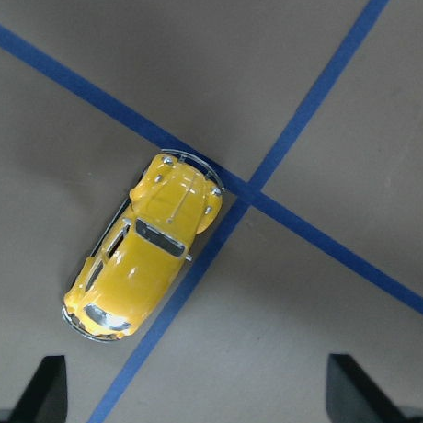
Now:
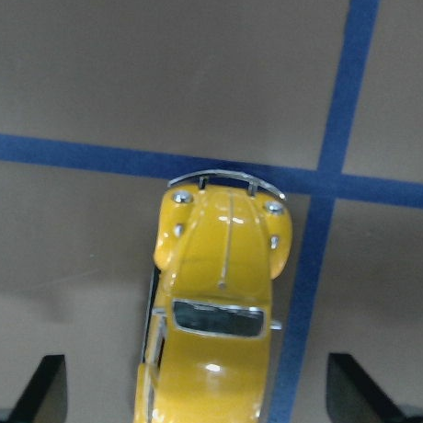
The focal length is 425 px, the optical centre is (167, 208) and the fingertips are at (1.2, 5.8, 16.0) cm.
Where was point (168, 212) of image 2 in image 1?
[155, 166]
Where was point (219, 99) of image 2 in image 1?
[212, 113]
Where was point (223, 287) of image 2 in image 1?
[169, 223]
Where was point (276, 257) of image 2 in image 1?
[204, 220]
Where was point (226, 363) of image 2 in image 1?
[153, 264]
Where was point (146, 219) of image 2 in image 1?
[135, 165]
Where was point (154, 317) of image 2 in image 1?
[120, 224]
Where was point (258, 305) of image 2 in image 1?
[183, 243]
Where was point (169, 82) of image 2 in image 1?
[188, 89]
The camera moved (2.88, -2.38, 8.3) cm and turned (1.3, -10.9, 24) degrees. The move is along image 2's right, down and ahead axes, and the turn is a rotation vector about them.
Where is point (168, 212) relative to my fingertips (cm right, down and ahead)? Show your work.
In image 1: (155, 166)
Lens distortion: small
With the camera's turn undone = (155, 166) rotated by (-1.3, 10.9, -24) degrees = (220, 167)
Shift in x = 220 - 168 = 52 px
Pixels from centre = 220 - 167 = 53 px
Depth = (focal length × move right - pixels from centre × move ahead) / shift = (425 × 2.88 - 53 × 8.3) / 52 = (1224 - 439.9) / 52 = 784.1 / 52 = 15.1 cm
Right of the camera = (x - centre x) × depth / focal length = (168 - 167) × 15.1 / 425 = 0.0 cm
Down from the camera = (y - centre y) × depth / focal length = (212 - 208) × 15.1 / 425 = 0.1 cm
From the fingertips = (right, down, depth) - fingertips = (0.0, 0.1, 15.1) - (1.2, 5.8, 16.0) = (-1.2, -5.7, -0.9) cm
Is that point where the fingertips would close? no
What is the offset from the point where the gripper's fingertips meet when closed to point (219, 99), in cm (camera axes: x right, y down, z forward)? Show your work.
In image 1: (212, 113)
Lens distortion: small
With the camera's turn undone = (212, 113) rotated by (-1.3, 10.9, -24) degrees = (251, 93)
Shift in x = 251 - 219 = 32 px
Pixels from centre = 251 - 167 = 84 px
Depth = (focal length × move right - pixels from centre × move ahead) / shift = (425 × 2.88 - 84 × 8.3) / 32 = (1224 - 697.2) / 32 = 526.8 / 32 = 16.5 cm
Right of the camera = (x - centre x) × depth / focal length = (219 - 167) × 16.5 / 425 = 2.0 cm
Down from the camera = (y - centre y) × depth / focal length = (99 - 208) × 16.5 / 425 = -4.2 cm
From the fingertips = (right, down, depth) - fingertips = (2.0, -4.2, 16.5) - (1.2, 5.8, 16.0) = (0.8, -10.0, 0.5) cm
Is that point where the fingertips would close? no
